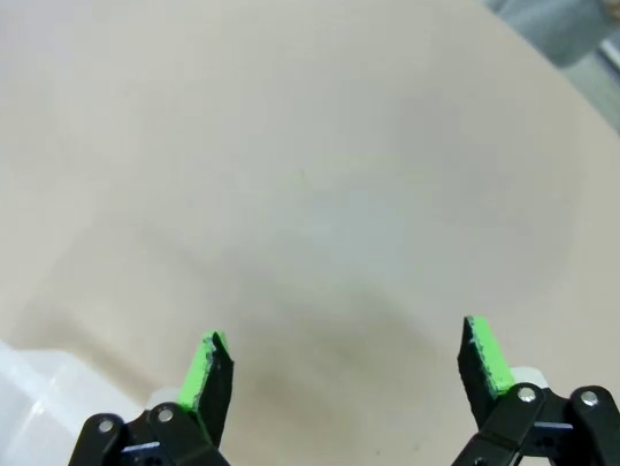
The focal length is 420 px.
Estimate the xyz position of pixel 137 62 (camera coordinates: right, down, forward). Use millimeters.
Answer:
(-118, -114, 251)

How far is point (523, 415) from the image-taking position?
82mm

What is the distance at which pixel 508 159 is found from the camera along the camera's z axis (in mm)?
267

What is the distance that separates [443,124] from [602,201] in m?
0.148

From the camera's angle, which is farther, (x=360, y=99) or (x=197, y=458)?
(x=360, y=99)

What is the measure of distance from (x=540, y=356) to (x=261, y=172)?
0.741 ft

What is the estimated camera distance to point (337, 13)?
0.268 m

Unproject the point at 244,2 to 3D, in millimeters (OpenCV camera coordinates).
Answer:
(-48, -162, 263)

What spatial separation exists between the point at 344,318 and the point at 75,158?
7.85 inches

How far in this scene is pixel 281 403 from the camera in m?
0.235

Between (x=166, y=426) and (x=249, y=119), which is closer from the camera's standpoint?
(x=166, y=426)

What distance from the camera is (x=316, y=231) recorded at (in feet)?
0.815

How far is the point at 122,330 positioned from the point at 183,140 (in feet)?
0.399

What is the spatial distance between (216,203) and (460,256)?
15.5 centimetres

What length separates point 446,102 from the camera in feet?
0.877

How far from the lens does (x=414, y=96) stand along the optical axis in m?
0.265

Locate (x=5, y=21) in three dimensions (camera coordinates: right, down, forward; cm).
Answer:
(-25.3, -17.3, 24.5)

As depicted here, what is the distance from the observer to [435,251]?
0.832 feet

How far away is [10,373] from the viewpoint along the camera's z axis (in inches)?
8.65

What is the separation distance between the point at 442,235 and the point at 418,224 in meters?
0.017

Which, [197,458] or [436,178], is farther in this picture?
[436,178]
